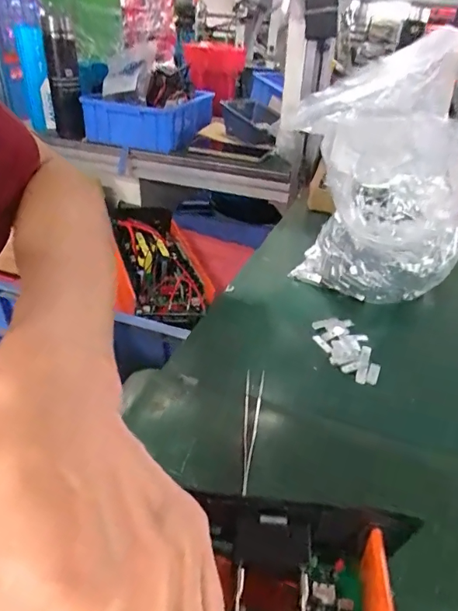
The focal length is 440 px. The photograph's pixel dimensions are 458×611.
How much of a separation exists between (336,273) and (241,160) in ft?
1.521

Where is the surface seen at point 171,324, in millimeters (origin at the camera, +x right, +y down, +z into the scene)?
(-86, 28, 649)

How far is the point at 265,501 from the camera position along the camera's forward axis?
19.8 cm

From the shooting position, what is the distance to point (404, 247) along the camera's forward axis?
14.77 inches

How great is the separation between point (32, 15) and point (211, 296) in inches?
23.96

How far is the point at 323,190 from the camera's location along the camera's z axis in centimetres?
63.9

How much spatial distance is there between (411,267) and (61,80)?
2.541ft

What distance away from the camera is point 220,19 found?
1.889m

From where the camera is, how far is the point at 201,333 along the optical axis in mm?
634

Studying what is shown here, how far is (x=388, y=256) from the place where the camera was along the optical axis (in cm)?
39.4

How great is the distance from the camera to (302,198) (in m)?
0.833

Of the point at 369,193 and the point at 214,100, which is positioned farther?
the point at 214,100

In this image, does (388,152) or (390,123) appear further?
(388,152)

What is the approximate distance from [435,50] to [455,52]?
0.161 ft

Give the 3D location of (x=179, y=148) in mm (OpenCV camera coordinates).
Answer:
(-99, -315, 877)

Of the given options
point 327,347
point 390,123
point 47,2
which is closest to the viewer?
point 327,347

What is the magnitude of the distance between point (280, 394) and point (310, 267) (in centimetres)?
22.7

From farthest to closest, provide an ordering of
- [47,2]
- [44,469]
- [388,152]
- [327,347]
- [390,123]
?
[47,2] → [388,152] → [390,123] → [327,347] → [44,469]

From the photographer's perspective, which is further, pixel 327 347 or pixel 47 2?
pixel 47 2

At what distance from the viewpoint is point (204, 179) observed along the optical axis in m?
0.879

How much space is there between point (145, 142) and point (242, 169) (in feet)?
0.656

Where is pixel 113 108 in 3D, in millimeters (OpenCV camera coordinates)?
(-219, -375, 830)

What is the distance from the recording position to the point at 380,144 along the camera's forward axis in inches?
18.85
